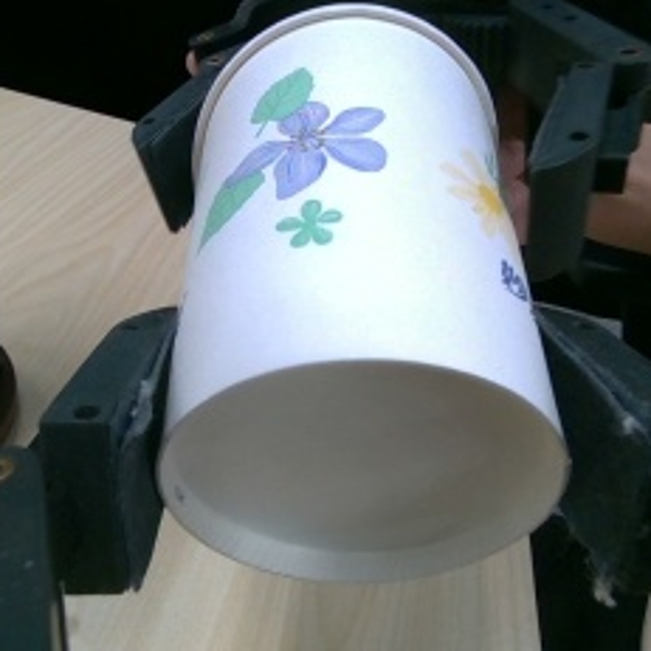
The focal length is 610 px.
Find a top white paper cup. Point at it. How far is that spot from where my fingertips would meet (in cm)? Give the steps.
Where the fingertips would meet: at (345, 353), depth ≈ 11.4 cm
Top white paper cup: at (364, 449), depth ≈ 6.8 cm
Ahead = object depth − fingertip depth = 6.8 − 11.4 = -4.6 cm
Right of the fingertips ≈ -0.2 cm
Down from the fingertips ≈ 0.8 cm
Total distance = √(ahead² + right² + down²) = √((-4.6)² + (-0.2)² + 0.8²) = 4.7 cm
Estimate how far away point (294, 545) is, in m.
0.08
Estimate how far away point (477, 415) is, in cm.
6.4
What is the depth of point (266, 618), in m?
0.20
